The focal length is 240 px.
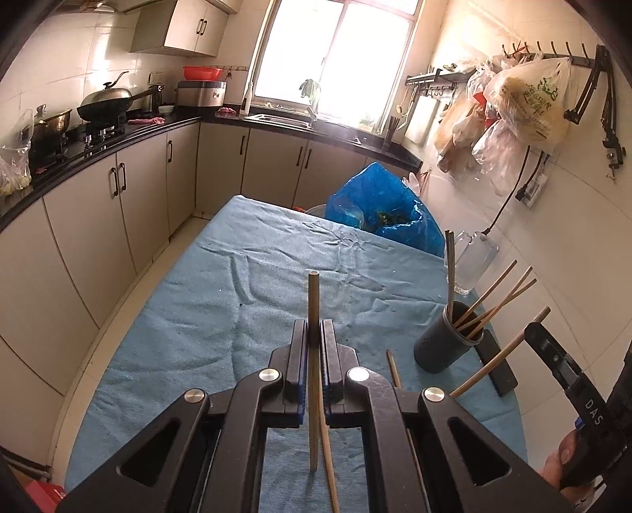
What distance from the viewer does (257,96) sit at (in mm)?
1680

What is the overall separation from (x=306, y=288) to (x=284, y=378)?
34.3 centimetres

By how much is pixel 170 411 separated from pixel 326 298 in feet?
1.207

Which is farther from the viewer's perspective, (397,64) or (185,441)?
(397,64)

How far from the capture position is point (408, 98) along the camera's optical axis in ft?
4.693

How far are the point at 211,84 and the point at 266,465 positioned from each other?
5.588ft

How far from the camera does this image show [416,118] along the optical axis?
1.396 meters

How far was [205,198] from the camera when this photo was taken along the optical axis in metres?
1.612

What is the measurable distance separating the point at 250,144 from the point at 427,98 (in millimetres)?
1251

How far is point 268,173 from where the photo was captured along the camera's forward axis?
4.834 feet

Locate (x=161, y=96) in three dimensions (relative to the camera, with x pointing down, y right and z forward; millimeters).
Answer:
(-1242, -1123, 1200)

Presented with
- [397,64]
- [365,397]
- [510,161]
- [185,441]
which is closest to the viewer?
[185,441]

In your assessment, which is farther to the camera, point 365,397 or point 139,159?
point 139,159

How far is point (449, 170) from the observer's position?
3.225 ft

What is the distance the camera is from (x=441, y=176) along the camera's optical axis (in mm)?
1080

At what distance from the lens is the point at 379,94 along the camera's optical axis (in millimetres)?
1592

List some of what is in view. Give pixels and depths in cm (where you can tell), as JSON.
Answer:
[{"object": "blue cloth", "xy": [221, 316], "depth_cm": 33.0}, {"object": "chopstick", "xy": [313, 300]}]

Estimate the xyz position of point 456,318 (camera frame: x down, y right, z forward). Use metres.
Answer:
(0.090, 0.234, 0.345)
